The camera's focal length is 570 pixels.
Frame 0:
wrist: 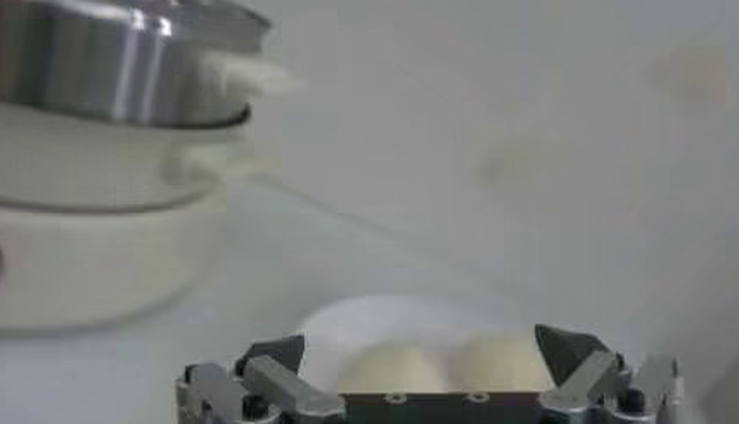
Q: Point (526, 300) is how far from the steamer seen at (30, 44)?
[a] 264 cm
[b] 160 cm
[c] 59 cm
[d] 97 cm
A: [c]
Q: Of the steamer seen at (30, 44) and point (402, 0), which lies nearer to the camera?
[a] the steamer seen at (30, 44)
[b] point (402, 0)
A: [a]
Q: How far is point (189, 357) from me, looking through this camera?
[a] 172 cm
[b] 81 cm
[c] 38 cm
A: [c]
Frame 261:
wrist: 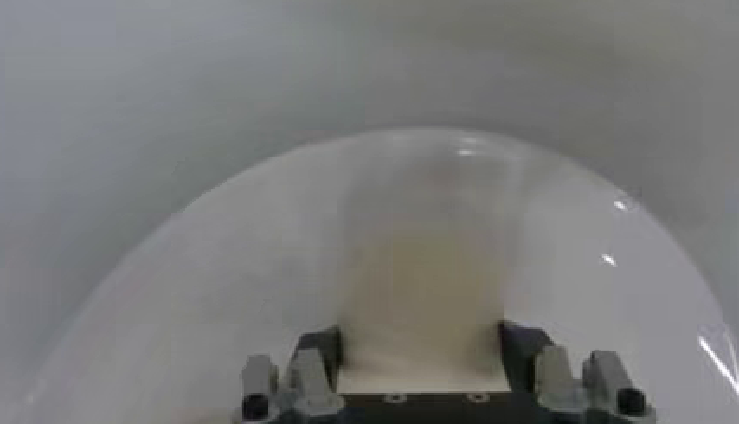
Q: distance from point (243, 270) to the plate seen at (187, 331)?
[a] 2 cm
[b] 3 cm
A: [b]
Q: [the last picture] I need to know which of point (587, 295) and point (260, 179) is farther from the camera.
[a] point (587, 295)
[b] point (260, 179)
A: [a]
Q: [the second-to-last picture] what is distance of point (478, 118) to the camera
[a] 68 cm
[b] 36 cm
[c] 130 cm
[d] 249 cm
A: [a]
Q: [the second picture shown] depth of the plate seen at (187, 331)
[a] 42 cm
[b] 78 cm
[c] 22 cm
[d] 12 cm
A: [c]
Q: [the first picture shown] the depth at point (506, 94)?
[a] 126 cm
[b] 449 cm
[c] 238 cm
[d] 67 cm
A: [d]
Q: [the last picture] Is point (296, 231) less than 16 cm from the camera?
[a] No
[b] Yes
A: [a]
